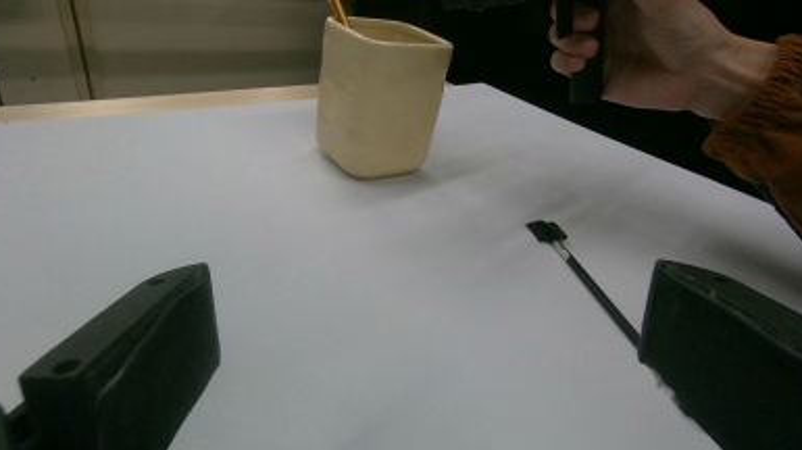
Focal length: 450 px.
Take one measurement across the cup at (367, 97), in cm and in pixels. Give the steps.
Actual span ≈ 9.5 cm
Endpoints: (320, 93), (438, 105)
Span in the image = √((438 − 320)² + (105 − 93)²) = 119 px
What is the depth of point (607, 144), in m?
0.57
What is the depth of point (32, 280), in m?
0.23
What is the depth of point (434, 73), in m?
0.34
